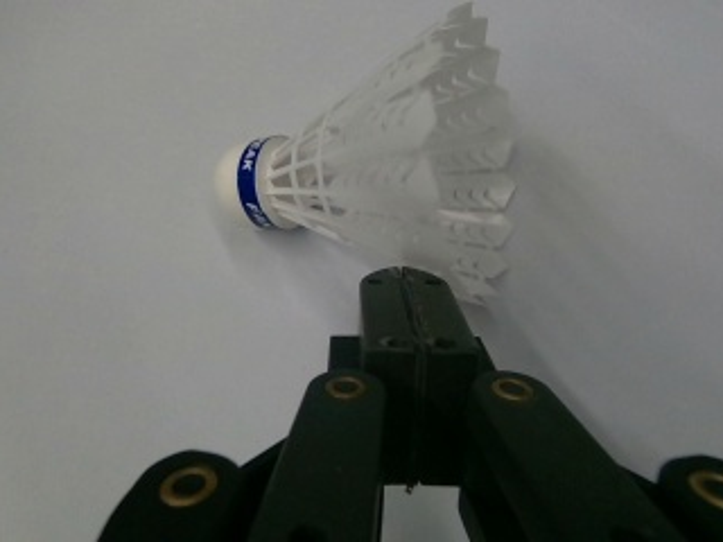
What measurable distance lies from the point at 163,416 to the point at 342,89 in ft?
0.384

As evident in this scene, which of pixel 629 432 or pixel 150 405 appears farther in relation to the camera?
pixel 150 405

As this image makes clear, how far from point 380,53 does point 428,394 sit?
0.134 meters

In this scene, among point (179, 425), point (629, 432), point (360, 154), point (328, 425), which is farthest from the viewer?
point (179, 425)

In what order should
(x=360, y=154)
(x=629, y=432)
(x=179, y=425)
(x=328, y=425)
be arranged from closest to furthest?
(x=328, y=425) → (x=360, y=154) → (x=629, y=432) → (x=179, y=425)

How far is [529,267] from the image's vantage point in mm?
129

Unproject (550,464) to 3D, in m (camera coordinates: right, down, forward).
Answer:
(0.021, 0.021, 0.055)

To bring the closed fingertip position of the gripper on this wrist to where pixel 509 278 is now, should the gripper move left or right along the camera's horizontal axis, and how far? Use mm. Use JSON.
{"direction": "right", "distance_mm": 32}

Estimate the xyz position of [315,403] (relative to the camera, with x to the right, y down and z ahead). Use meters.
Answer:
(-0.006, 0.018, 0.067)

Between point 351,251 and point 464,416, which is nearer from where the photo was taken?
point 464,416

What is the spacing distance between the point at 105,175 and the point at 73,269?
0.036 meters

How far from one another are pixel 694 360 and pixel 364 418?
9.0 cm

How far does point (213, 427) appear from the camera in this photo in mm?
128

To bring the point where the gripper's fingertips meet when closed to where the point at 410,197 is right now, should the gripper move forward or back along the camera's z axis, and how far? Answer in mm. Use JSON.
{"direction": "back", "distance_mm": 25}

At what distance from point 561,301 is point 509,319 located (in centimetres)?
1.4

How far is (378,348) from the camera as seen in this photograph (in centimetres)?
7.4

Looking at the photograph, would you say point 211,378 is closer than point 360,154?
No

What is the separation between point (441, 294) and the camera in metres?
0.090

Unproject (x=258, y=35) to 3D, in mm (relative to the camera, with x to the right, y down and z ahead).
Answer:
(-39, -90, 186)

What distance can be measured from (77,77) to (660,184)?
0.699ft

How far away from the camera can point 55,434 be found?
0.135 meters

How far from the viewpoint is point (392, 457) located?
76 millimetres

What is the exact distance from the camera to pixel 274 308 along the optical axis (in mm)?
138

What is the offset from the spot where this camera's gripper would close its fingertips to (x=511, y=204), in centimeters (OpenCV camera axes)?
(3.5, -2.5, 2.4)

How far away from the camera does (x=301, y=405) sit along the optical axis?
6.6 centimetres

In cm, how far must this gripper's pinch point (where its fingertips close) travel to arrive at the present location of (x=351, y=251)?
3.2

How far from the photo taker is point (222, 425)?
0.417 ft
